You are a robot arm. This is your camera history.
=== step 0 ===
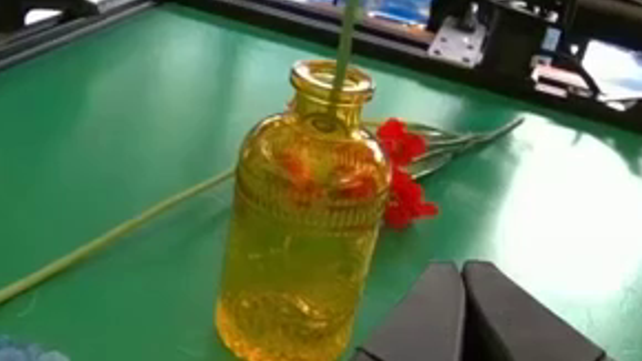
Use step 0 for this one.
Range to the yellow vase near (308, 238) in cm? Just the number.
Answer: 30.1
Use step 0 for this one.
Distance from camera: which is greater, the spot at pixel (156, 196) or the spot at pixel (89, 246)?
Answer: spot at pixel (156, 196)
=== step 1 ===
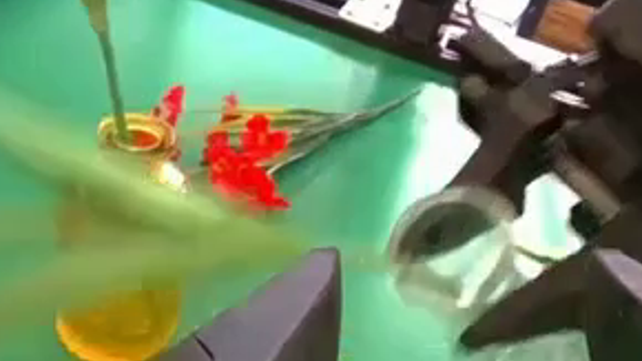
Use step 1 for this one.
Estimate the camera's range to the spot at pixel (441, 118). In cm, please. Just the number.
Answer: 71.0
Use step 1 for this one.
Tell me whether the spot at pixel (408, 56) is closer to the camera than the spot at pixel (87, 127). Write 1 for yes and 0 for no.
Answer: 0
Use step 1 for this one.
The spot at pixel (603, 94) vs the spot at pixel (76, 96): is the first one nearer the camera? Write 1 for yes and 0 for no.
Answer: 1
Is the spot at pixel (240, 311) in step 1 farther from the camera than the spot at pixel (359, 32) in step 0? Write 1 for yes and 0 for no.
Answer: 0
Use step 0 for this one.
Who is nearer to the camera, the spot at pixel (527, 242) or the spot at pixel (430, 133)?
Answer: spot at pixel (527, 242)
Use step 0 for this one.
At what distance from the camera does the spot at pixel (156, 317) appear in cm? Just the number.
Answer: 35.5
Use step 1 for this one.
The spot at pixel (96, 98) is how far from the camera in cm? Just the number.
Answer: 59.3
